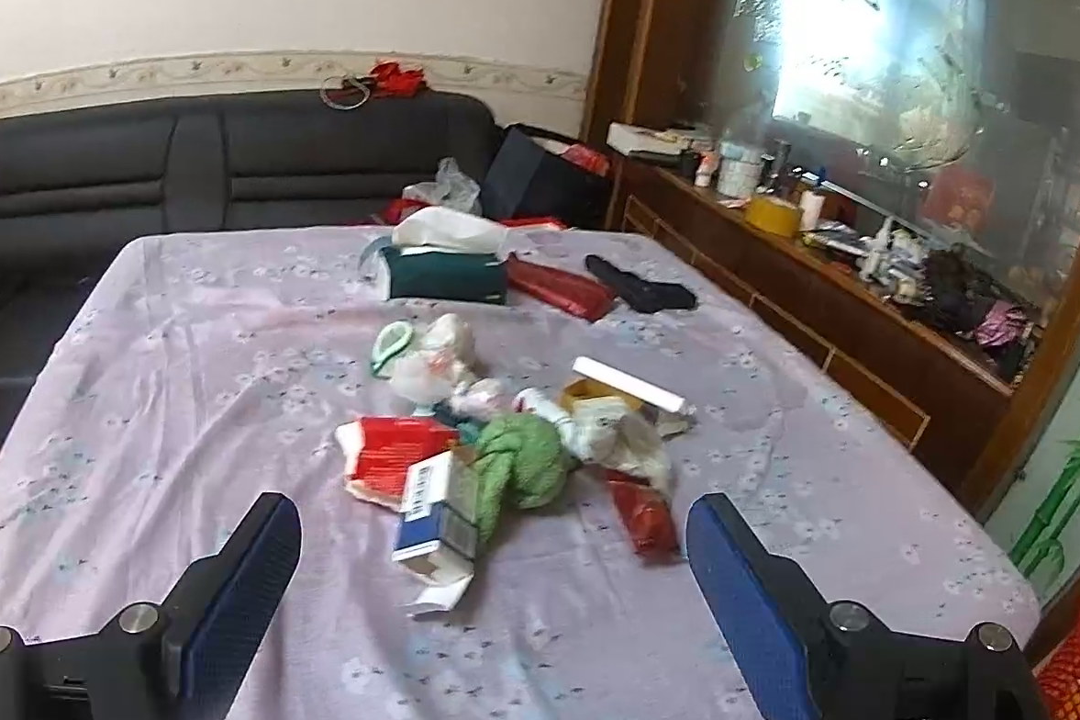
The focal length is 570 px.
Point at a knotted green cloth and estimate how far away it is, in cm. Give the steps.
Position in the image: (521, 466)
Edges: (484, 431), (533, 508)
Size in pixels = √((533 − 484)² + (508 − 431)²) = 91 px
True size ≈ 6.6 cm
Depth = focal length × true size / size in pixels = 570 × 6.6 / 91 = 41.3 cm
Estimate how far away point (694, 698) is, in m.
0.278
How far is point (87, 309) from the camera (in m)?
0.538
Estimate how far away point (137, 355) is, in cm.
48.9
